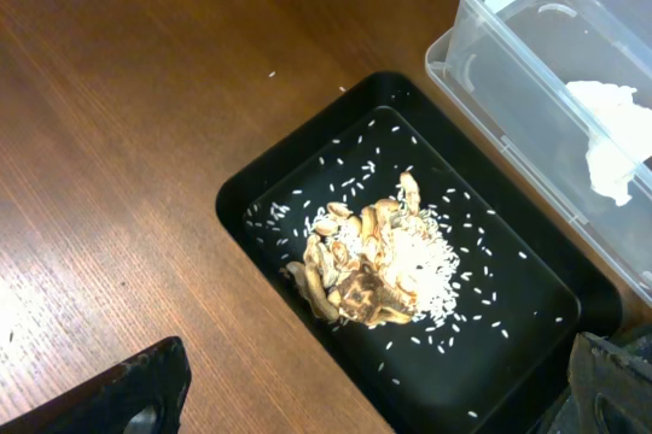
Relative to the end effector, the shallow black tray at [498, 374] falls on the right.
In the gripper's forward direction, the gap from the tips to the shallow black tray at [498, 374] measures 6 in.
